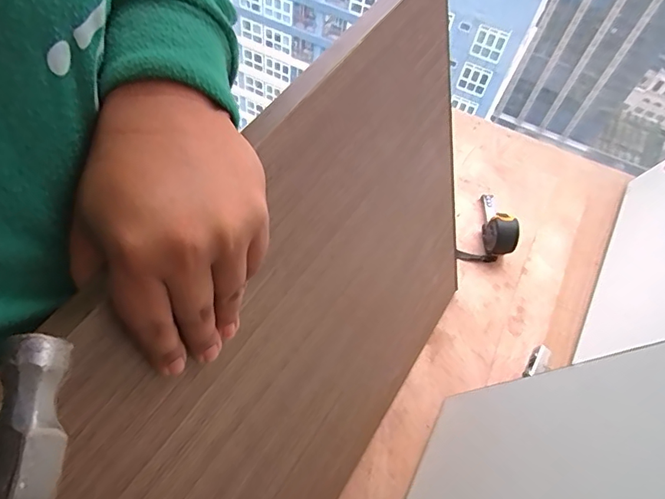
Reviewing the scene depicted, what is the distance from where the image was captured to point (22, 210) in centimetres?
20.1

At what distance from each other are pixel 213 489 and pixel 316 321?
0.489ft

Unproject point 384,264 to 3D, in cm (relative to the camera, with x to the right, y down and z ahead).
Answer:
(4.9, 1.6, 46.3)

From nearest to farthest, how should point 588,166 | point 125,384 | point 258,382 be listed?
1. point 125,384
2. point 258,382
3. point 588,166

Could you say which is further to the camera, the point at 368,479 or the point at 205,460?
the point at 368,479

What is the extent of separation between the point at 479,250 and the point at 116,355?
636mm

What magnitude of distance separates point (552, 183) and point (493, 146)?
122 mm

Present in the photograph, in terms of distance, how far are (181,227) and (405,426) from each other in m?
0.489

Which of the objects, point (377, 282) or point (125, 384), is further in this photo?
point (377, 282)

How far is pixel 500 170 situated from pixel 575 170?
0.141 meters

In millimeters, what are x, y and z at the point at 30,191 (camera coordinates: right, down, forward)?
(-133, -25, 201)

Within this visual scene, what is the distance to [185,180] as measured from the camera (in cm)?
21.1

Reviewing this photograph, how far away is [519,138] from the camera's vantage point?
0.935m

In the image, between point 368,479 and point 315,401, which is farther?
point 368,479

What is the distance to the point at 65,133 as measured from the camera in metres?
0.209

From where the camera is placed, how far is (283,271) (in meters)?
0.334

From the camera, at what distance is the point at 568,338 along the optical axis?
0.712m

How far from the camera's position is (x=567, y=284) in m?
0.766

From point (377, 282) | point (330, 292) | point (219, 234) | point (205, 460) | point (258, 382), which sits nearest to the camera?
point (219, 234)

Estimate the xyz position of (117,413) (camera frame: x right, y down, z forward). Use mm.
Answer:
(-113, 86, 235)

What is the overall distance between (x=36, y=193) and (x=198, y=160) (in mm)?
73

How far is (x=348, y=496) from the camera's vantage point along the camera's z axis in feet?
1.784

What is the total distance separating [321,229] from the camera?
0.358m
